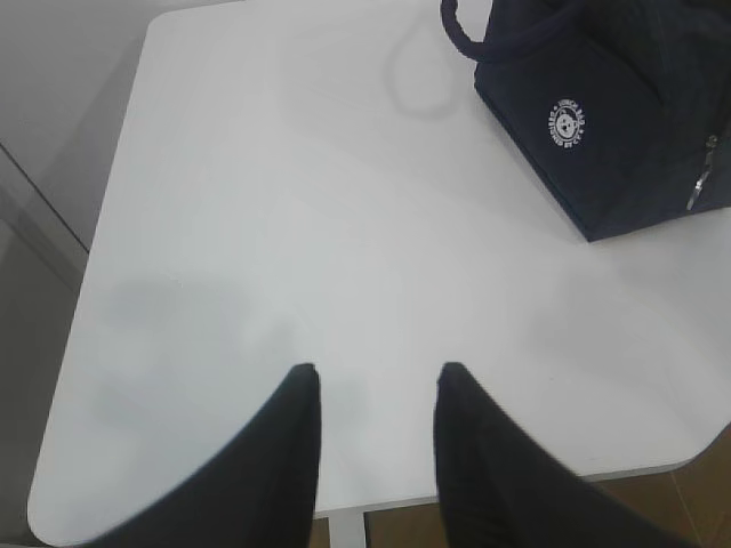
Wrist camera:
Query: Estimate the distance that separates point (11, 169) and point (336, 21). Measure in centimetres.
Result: Straight line: 48.7 centimetres.
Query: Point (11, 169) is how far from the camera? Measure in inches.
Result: I'd estimate 30.5 inches.
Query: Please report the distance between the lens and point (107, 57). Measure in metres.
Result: Around 0.731 metres.
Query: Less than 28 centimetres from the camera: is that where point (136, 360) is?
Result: no
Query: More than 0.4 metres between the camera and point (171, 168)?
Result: yes
